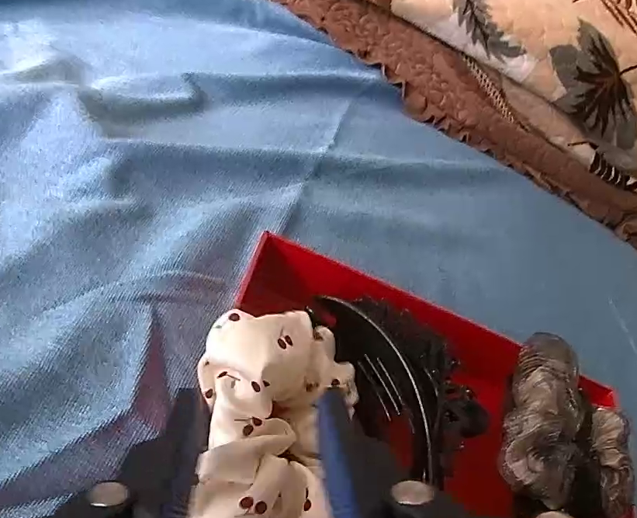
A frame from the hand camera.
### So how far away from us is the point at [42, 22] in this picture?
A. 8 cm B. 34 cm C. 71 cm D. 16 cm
B

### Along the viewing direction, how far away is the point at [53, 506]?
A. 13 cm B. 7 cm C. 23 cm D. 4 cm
A

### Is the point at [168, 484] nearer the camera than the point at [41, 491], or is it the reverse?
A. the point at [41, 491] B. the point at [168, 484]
B

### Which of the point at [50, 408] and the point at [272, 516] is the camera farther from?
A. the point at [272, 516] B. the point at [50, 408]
B

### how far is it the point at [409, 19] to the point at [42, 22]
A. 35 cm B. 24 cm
A

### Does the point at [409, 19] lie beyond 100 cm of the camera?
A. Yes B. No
B

